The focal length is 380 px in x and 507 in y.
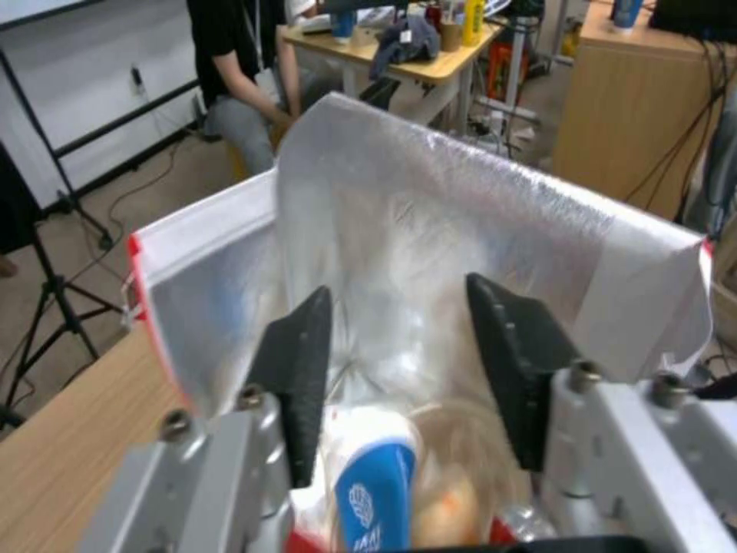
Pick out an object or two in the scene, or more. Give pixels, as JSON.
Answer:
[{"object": "cup", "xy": [377, 492]}]

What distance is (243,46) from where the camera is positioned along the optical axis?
153.3 centimetres

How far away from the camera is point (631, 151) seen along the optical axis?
1345 millimetres

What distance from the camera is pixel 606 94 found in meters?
1.293

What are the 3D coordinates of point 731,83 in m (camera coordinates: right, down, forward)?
(1.128, -0.463, 1.147)

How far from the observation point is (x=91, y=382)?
21.63 inches

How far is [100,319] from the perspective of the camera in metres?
1.550

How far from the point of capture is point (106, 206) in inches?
83.80

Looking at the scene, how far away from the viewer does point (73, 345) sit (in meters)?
1.462

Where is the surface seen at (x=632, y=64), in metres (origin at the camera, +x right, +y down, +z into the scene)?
(0.877, -0.542, 1.220)

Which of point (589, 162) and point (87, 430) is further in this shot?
point (589, 162)

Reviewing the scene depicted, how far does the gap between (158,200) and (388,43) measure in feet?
5.322

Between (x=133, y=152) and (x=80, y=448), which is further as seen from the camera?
(x=133, y=152)

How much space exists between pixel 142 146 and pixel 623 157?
8.556 ft

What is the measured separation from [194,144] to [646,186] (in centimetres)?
254.0

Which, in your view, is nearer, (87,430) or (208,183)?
(87,430)

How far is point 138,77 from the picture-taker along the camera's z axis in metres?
2.233

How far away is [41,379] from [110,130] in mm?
1251
